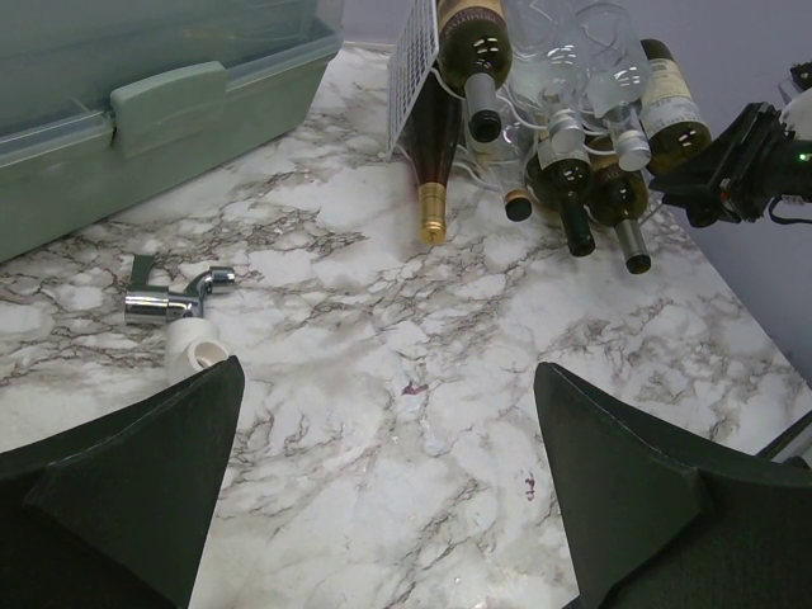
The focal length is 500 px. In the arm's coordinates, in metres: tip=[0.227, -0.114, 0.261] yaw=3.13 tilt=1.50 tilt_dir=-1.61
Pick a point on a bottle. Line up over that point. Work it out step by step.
Bottle: at (475, 60)
Spot straight below the gripper: (266, 536)
Gap right in the picture ~ 0.108 m
Gap up in the picture ~ 0.400 m
Picture right, in the arm's axes = (cos(yaw), sin(yaw)) = (cos(3.13), sin(3.13)) = (-1.000, 0.012)
Picture up, in the arm's axes = (-sin(yaw), cos(yaw)) = (-0.012, -1.000)
Move = gap right * picture right + gap up * picture up = 0.108 * (-1.000, 0.012) + 0.400 * (-0.012, -1.000) = (-0.113, -0.399) m
Target = tip + move = (0.227, -0.114) + (-0.113, -0.399) = (0.114, -0.513) m
Distance to move = sqrt((-0.113)**2 + (-0.399)**2) = 0.415 m
Lined up before moving (within 0.02 m)? 0.415 >= 0.02, so no
